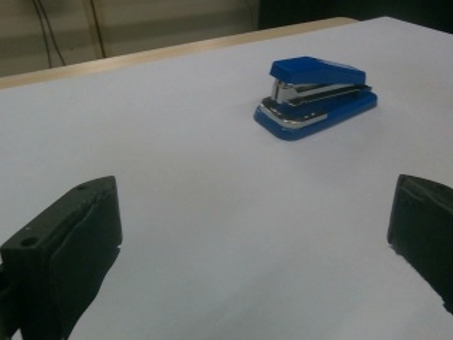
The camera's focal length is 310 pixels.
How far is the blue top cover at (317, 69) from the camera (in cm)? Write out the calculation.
Real size ≈ 2.0 cm
Endpoints: (317, 83), (318, 60)
Size in the image = √((318 - 317)² + (83 - 60)²) = 23 px
Depth = focal length × real size / size in the image = 310 × 2.0 / 23 = 27.0 cm
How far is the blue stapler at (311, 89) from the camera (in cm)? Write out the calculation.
Real size ≈ 11.0 cm
Endpoints: (255, 113), (359, 70)
Size in the image = √((359 - 255)² + (113 - 70)²) = 113 px
Depth = focal length × real size / size in the image = 310 × 11.0 / 113 = 30.2 cm
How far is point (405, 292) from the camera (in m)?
0.169
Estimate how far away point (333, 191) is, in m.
0.227
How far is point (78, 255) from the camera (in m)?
0.071
